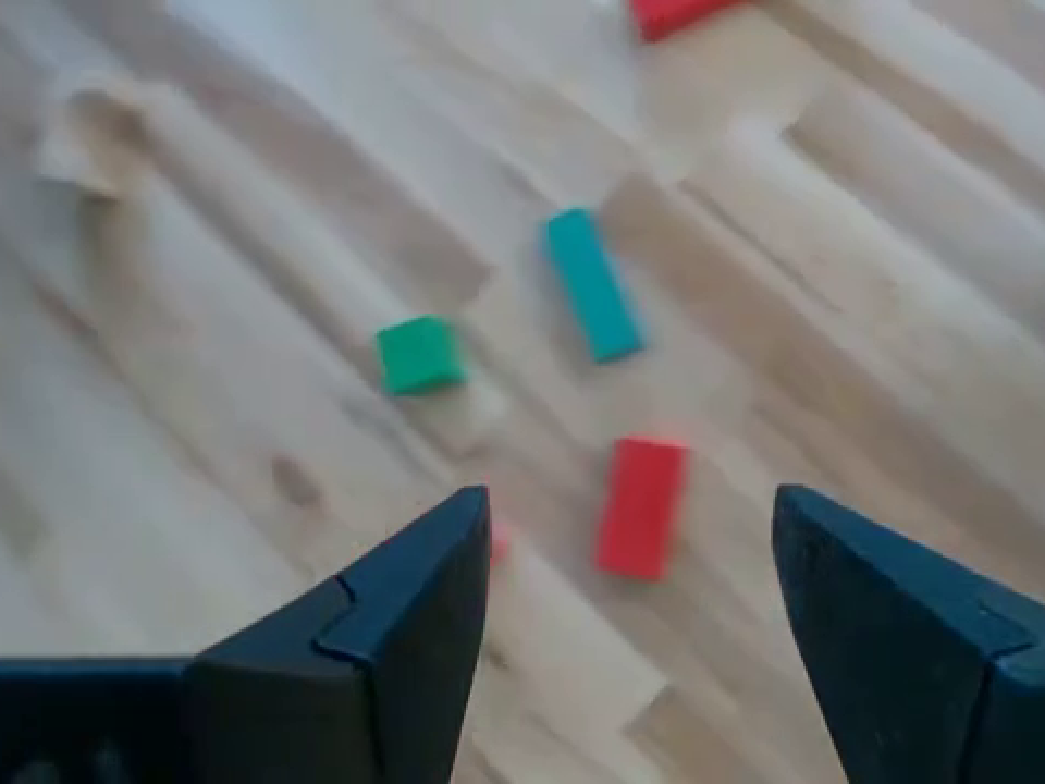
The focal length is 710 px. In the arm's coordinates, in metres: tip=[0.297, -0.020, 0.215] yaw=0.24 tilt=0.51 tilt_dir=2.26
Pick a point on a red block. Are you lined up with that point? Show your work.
Red block: pixel (649, 460)
Where the gripper would land: (711, 481)
Gap right in the image ~ -0.026 m
Gap up in the image ~ 0.010 m
Image right, in the arm's axes = (cos(yaw), sin(yaw)) = (cos(0.24), sin(0.24)) = (0.971, 0.238)
Image up, in the arm's axes = (-sin(yaw), cos(yaw)) = (-0.238, 0.971)
Move = gap right * image right + gap up * image up = -0.026 * (0.971, 0.238) + 0.010 * (-0.238, 0.971) = (-0.028, 0.004) m
New position = tip + move = (0.297, -0.020) + (-0.028, 0.004) = (0.269, -0.016) m
Length of the move = sqrt((-0.028)**2 + 0.004**2) = 0.028 m
Lined up (within 0.02 m)? 0.028 >= 0.02, so no
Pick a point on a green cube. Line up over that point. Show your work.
Green cube: pixel (421, 360)
Where the gripper would land: (711, 481)
Gap right in the image ~ -0.131 m
Gap up in the image ~ 0.056 m
Image right, in the arm's axes = (cos(yaw), sin(yaw)) = (cos(0.24), sin(0.24)) = (0.971, 0.238)
Image up, in the arm's axes = (-sin(yaw), cos(yaw)) = (-0.238, 0.971)
Move = gap right * image right + gap up * image up = -0.131 * (0.971, 0.238) + 0.056 * (-0.238, 0.971) = (-0.141, 0.023) m
New position = tip + move = (0.297, -0.020) + (-0.141, 0.023) = (0.156, 0.003) m
Length of the move = sqrt((-0.141)**2 + 0.023**2) = 0.143 m
Lined up to begin with (within 0.02 m)? 0.143 >= 0.02, so no
